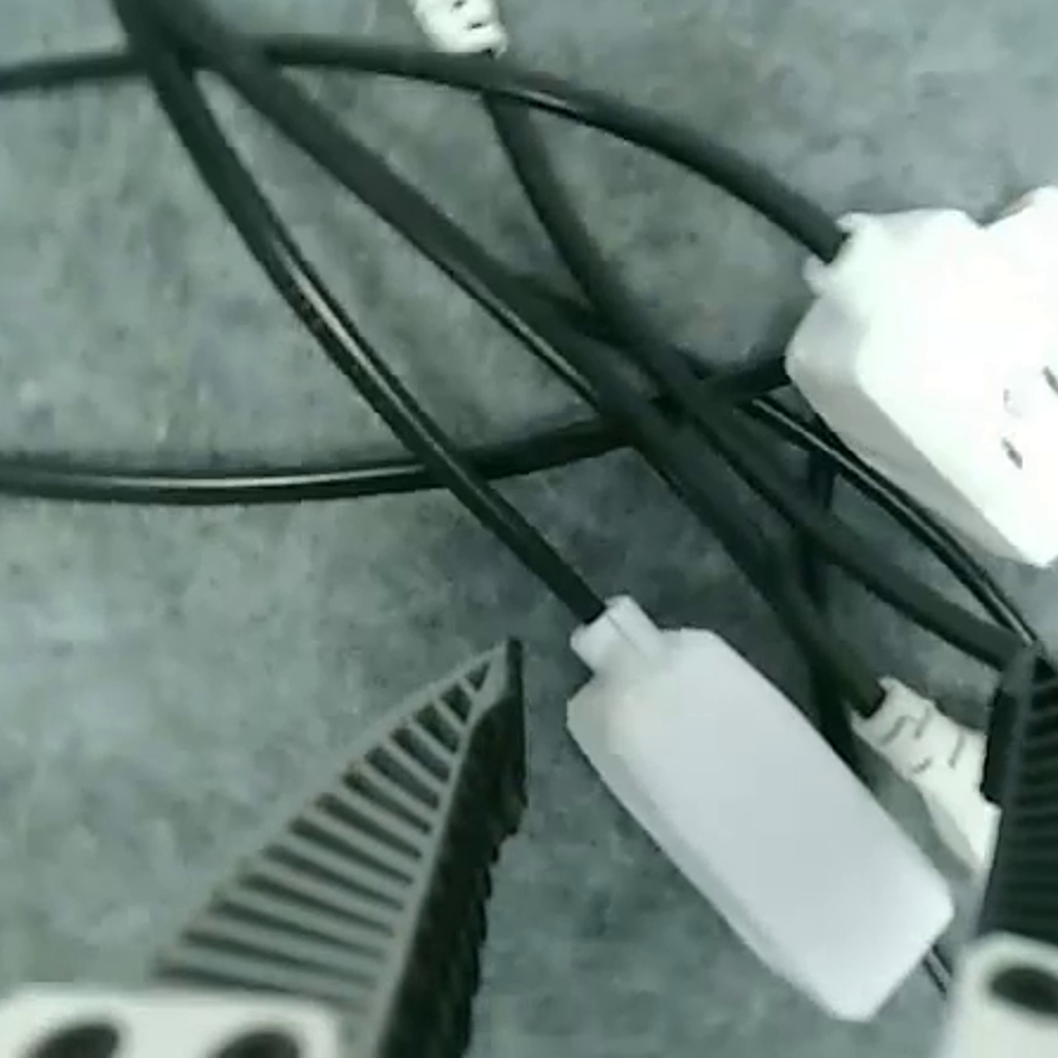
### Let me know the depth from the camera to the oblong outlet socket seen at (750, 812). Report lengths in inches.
4.8in

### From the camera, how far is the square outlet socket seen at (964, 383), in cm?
13.6cm

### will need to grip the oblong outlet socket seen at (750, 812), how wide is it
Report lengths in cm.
2.3cm

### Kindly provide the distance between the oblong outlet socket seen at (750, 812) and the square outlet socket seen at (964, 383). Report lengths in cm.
6.0cm

